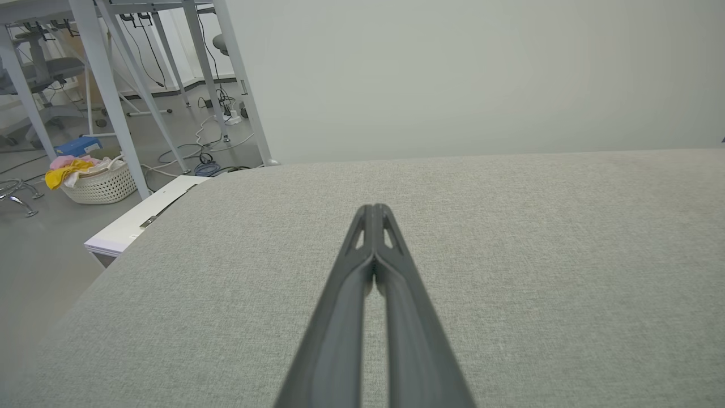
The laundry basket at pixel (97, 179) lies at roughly 42 in from the camera.
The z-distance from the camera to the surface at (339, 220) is 13 in.
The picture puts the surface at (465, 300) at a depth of 9 in.
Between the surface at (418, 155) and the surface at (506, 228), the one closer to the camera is the surface at (506, 228).
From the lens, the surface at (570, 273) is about 10 in away.
